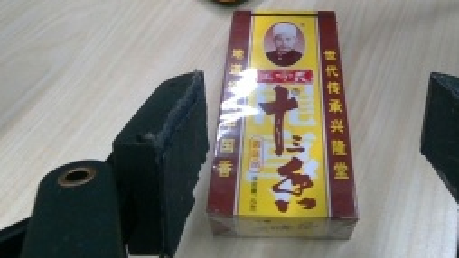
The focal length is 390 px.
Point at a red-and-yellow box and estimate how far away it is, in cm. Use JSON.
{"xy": [286, 123], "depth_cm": 17.5}
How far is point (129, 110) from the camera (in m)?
0.208
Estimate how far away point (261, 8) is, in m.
0.261
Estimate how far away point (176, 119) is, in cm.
8.0
